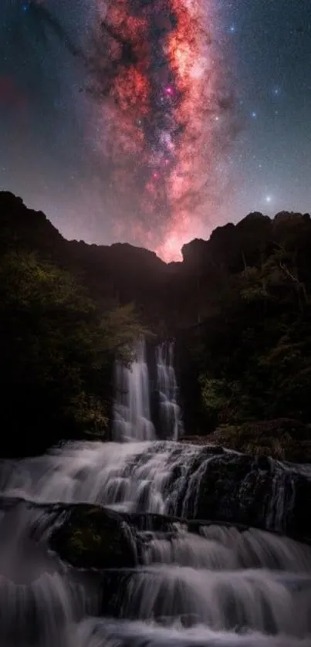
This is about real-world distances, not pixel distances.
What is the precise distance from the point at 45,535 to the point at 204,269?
2782 cm

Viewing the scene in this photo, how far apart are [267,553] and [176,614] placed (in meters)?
2.40

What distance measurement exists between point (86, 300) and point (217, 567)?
11571 mm

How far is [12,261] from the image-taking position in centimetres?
1410

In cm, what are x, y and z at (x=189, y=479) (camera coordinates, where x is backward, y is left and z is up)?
(-1068, -78, -360)

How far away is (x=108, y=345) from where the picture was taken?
18094 mm

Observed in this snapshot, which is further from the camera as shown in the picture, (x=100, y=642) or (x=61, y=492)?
(x=61, y=492)

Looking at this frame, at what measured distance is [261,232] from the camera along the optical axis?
29875 millimetres

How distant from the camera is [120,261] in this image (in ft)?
116

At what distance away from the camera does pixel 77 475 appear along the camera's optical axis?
11883 millimetres

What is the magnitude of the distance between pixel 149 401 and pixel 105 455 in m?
8.95

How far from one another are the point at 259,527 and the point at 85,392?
8721 mm

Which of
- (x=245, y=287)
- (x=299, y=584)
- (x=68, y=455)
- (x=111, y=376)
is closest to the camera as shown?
(x=299, y=584)

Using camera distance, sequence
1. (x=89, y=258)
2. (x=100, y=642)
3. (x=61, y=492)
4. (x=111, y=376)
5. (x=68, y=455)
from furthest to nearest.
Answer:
(x=89, y=258) > (x=111, y=376) > (x=68, y=455) > (x=61, y=492) > (x=100, y=642)

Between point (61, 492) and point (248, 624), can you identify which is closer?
point (248, 624)

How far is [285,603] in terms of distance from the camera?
6.87 m

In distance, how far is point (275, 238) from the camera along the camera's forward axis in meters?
27.8

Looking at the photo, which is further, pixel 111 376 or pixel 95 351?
pixel 111 376

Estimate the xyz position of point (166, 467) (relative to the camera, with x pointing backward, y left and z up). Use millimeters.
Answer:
(-11398, -266, -3537)

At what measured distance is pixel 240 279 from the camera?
25.4 meters

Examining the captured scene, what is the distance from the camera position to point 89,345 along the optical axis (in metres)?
16.5

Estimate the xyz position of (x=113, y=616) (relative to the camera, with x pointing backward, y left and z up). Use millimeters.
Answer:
(-6449, 590, -4072)

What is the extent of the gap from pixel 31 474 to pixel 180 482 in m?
4.03
